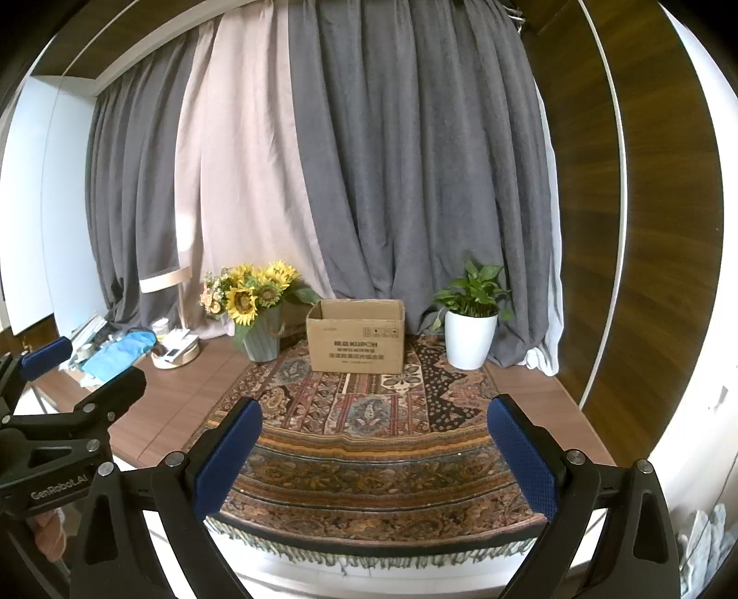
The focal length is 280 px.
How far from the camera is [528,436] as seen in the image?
7.7 cm

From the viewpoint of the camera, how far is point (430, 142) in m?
0.685

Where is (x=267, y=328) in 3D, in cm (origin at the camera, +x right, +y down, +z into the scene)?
(-28.5, 3.1, 72.6)

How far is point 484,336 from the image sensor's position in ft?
2.197

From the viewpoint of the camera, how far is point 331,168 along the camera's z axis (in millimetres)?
675

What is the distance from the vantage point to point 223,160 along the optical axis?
682mm

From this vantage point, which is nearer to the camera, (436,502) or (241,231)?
(436,502)

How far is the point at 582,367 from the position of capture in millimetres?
528

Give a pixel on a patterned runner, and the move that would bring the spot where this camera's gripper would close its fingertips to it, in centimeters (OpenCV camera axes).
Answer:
(369, 443), offset (-0.9, 19.6, 35.7)

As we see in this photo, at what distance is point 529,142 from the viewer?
1.663 ft

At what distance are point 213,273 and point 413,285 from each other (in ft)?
2.074

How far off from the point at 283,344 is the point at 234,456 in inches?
32.02

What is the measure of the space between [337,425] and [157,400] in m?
0.494

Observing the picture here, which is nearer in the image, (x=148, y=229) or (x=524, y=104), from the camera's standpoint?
(x=524, y=104)

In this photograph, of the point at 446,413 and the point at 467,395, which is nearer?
the point at 446,413

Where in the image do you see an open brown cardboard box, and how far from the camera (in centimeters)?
(356, 337), 66.8 centimeters

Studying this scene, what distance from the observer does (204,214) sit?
0.749m

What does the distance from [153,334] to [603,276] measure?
1.414 meters

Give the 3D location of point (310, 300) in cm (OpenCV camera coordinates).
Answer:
(-18.2, -4.6, 80.4)
